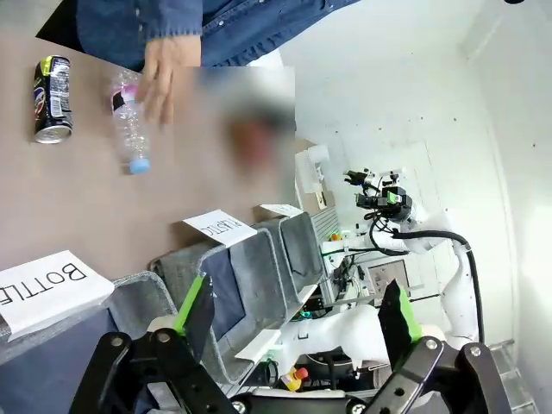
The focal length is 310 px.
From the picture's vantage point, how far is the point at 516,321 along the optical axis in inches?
109.74

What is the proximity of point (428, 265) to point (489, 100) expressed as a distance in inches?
77.40

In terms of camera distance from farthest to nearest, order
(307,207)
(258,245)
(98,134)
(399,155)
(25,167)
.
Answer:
(399,155)
(307,207)
(258,245)
(98,134)
(25,167)

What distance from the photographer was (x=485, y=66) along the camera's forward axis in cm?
257.3

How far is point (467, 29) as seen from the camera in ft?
8.19

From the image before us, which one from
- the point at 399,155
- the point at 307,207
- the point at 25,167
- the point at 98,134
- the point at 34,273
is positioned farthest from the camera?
the point at 399,155

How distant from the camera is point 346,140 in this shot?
3445 mm

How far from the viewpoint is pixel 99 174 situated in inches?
16.27

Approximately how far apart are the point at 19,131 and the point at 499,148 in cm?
376.9

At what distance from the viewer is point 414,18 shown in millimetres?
2453

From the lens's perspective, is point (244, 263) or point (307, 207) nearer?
point (244, 263)

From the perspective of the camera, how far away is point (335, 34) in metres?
2.74

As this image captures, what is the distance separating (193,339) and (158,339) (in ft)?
0.06

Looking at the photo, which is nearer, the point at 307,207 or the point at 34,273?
the point at 34,273

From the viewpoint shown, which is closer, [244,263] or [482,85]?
[244,263]

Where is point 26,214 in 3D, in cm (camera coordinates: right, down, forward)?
(-29.9, 0.3, 29.0)

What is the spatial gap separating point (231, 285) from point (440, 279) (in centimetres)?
314.5

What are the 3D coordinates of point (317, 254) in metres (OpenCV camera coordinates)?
(0.137, 0.142, 1.015)

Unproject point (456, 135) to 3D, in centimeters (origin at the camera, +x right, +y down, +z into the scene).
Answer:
(199.3, -83.5, 298.8)

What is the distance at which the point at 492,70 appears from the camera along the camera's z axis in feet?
8.07

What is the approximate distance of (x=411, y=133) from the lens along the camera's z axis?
3.17 meters

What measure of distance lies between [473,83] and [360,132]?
1.49 metres
